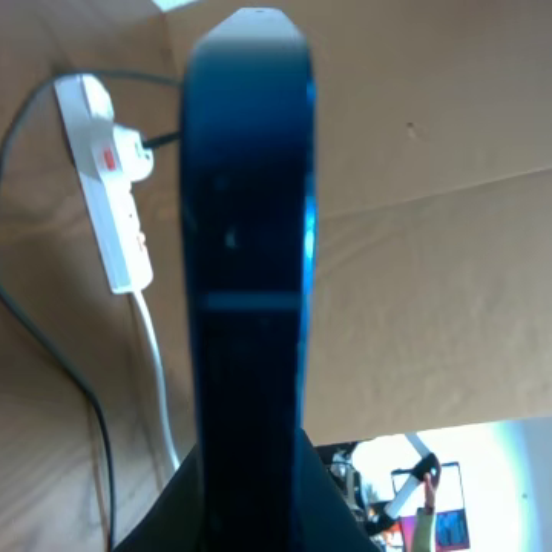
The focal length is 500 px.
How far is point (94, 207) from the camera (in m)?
0.47
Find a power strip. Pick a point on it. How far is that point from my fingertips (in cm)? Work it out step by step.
Where the fingertips would meet: pixel (256, 453), depth: about 9.5 cm
Power strip: pixel (112, 160), depth: about 44.2 cm
Ahead = object depth - fingertip depth = 44.2 - 9.5 = 34.7 cm
Right of the fingertips: about -13.1 cm
Down from the fingertips: about -13.7 cm
Total distance = sqrt(ahead^2 + right^2 + down^2) = sqrt(34.7^2 + (-13.1)^2 + (-13.7)^2) = 39.5 cm
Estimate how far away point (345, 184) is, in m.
0.86
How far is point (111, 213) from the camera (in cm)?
46.7
